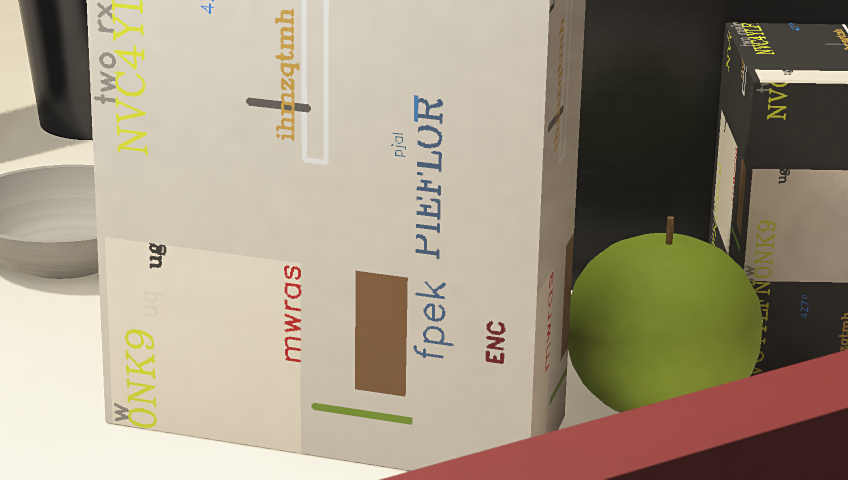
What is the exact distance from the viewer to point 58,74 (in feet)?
3.38

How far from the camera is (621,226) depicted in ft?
2.86

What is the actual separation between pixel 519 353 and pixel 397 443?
60 millimetres

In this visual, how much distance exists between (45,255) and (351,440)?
190 mm

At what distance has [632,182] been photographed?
86.4 centimetres

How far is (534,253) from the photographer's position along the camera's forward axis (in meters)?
0.69

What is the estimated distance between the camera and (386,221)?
2.300 feet

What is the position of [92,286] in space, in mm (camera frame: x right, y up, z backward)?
(-140, -20, -879)

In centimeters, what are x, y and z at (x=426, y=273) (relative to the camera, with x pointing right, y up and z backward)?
(0.1, -1.1, -70.4)

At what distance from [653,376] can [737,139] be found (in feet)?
0.36

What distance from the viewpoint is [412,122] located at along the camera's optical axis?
26.97 inches

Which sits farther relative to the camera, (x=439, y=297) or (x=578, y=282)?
(x=578, y=282)

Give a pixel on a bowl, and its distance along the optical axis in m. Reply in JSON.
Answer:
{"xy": [49, 217], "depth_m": 0.928}

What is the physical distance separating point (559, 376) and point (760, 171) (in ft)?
0.36

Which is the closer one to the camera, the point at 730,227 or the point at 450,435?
the point at 450,435

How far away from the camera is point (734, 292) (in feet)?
2.45

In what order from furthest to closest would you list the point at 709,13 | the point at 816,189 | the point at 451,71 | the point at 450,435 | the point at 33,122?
the point at 33,122, the point at 709,13, the point at 816,189, the point at 450,435, the point at 451,71

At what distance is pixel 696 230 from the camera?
0.87 m
